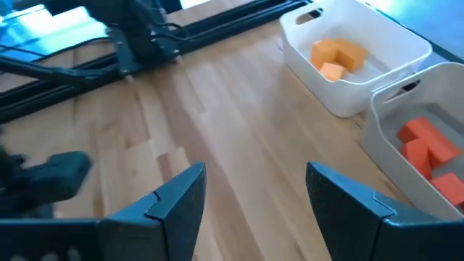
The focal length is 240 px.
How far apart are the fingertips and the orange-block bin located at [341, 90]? 26.1 centimeters in a straight line.
